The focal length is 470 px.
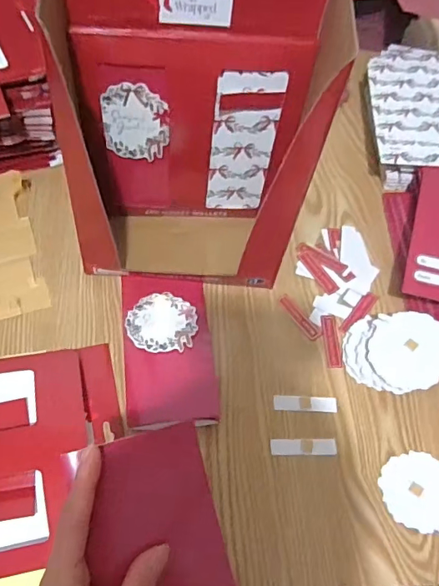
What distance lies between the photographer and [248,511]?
14.51 inches

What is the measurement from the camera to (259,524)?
1.191 feet

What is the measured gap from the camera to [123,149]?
1.496 feet

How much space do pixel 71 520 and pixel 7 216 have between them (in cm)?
37.8

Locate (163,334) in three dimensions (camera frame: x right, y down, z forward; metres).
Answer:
(-0.055, 0.043, 0.442)

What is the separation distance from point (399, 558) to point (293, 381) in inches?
6.91

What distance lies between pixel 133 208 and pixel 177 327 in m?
0.148

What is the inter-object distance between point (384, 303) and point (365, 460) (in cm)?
16.9

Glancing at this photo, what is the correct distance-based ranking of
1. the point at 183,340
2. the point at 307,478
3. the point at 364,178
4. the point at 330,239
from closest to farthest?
the point at 307,478, the point at 183,340, the point at 330,239, the point at 364,178

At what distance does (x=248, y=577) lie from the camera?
337mm

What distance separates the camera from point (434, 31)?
76.3 cm

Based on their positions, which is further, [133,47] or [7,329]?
[7,329]

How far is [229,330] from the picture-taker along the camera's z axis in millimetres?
466

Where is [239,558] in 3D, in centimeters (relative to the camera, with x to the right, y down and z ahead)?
(1.6, 21.6, 34.4)

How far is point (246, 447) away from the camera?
0.400 meters

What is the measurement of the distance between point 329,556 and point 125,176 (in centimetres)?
39.5

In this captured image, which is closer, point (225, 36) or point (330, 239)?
point (225, 36)

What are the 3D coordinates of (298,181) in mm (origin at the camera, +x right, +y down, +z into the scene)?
(59, -79, 386)

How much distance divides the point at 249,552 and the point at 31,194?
1.421ft

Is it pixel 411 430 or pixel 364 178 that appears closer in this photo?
pixel 411 430

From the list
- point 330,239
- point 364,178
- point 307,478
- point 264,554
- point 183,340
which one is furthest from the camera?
point 364,178

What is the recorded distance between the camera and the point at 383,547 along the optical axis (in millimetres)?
360

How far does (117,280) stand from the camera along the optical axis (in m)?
0.484
